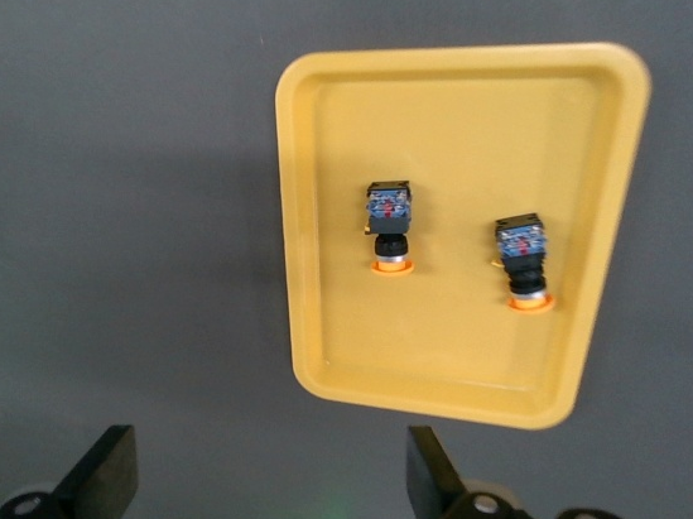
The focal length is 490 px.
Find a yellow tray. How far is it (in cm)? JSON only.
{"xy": [496, 131], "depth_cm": 38.7}
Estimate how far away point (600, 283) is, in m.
0.39
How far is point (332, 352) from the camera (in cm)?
52.0
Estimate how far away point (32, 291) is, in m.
0.62
